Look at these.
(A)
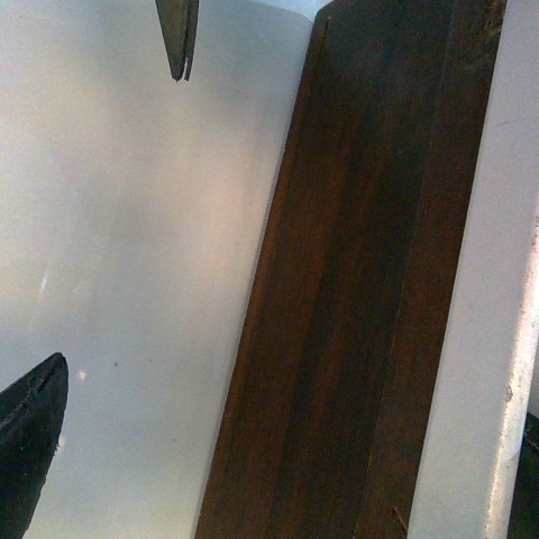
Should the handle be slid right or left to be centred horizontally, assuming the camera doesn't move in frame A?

Left.

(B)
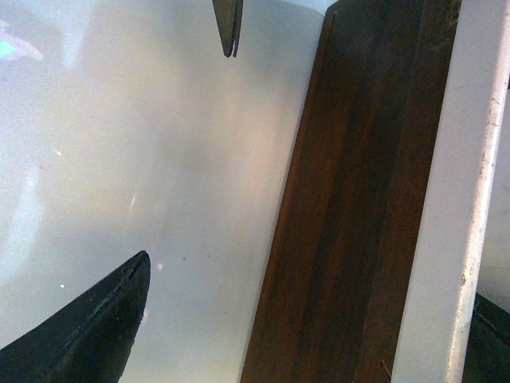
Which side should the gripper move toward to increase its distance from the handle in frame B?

Left.

